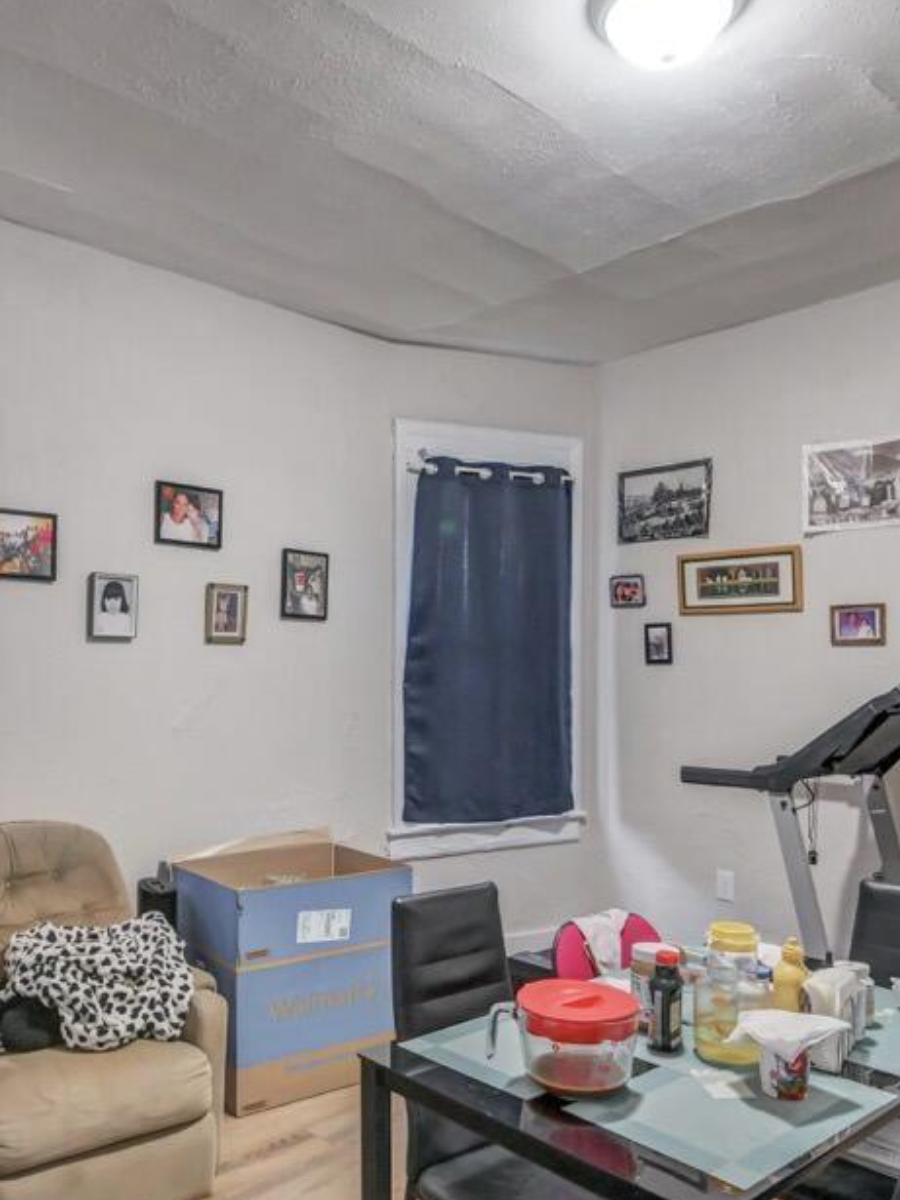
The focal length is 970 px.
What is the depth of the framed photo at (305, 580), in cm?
390.1
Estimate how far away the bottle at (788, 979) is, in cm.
180.0
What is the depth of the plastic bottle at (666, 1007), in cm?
169.5
